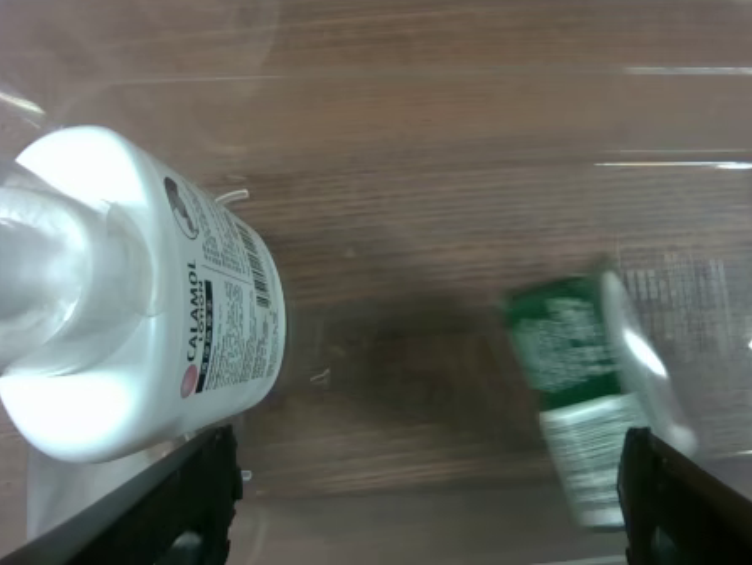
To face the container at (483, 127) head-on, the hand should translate 2.0 centimetres right and 2.6 centimetres up.
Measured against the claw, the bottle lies left.
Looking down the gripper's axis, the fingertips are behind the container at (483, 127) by 14.3 centimetres.
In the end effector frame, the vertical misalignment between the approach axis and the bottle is 3.2 centimetres up.
